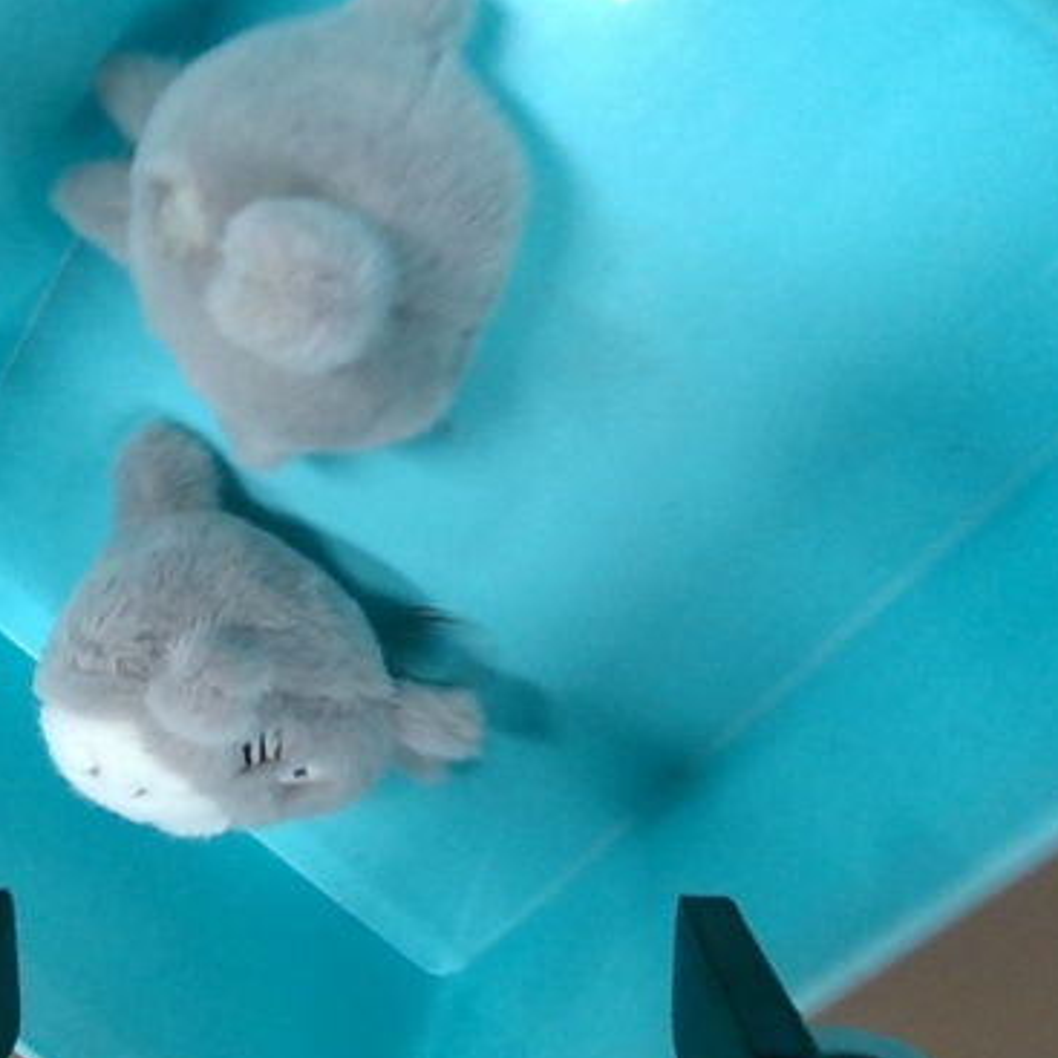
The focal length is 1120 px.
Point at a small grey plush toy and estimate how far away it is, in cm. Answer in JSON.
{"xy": [312, 214], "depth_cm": 19.4}
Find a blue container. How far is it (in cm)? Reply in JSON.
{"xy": [863, 508], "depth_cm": 26.7}
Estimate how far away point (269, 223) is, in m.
0.19
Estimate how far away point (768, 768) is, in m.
0.27
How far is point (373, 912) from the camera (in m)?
0.35
